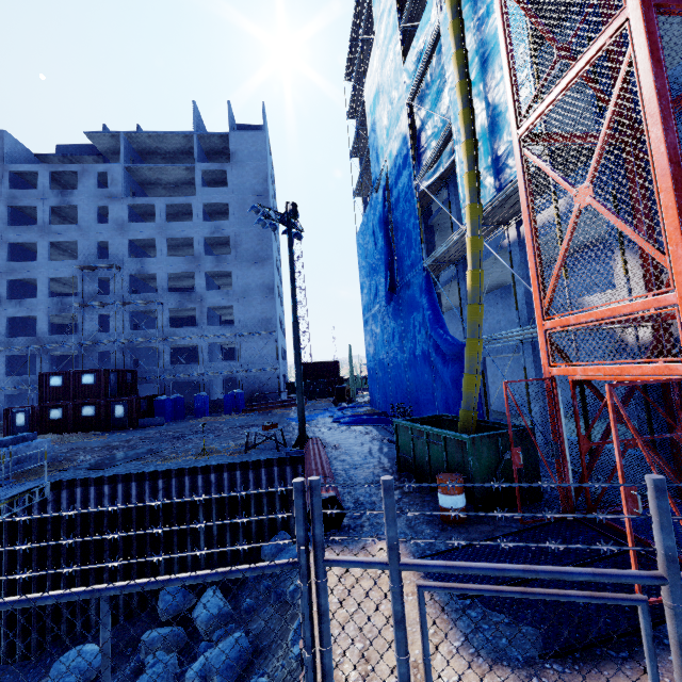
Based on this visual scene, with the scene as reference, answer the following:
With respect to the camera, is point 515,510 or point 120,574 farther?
point 120,574

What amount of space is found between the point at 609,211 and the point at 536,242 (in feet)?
5.22

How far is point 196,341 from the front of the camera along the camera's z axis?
37219 mm

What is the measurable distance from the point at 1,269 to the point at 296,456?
138 feet

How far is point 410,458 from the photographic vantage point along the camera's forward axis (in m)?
9.93

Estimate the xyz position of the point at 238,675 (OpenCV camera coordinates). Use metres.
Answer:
(-2.44, 7.91, 8.08)

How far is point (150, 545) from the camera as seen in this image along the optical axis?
1326 cm

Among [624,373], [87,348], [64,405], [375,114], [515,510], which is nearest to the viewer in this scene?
[624,373]

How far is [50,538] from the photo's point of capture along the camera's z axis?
1288cm

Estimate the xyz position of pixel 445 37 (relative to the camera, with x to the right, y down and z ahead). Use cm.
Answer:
(375, -1082, 1217)

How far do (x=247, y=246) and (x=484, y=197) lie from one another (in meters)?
32.8

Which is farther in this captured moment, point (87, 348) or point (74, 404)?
point (87, 348)

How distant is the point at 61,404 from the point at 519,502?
3395 cm

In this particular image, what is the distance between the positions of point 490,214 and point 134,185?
1748 inches

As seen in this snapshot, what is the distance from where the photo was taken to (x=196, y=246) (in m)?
38.2

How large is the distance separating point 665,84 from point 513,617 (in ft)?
23.2

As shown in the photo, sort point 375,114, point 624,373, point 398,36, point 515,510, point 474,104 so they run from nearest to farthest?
point 624,373, point 515,510, point 474,104, point 398,36, point 375,114

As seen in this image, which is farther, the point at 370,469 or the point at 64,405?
the point at 64,405

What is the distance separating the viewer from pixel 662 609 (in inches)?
158

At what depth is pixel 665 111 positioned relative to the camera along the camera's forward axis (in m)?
4.34

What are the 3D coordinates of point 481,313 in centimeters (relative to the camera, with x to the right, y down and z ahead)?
(396, -77, 965)

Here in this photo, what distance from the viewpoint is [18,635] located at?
40.9 ft

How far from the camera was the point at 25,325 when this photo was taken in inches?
1506
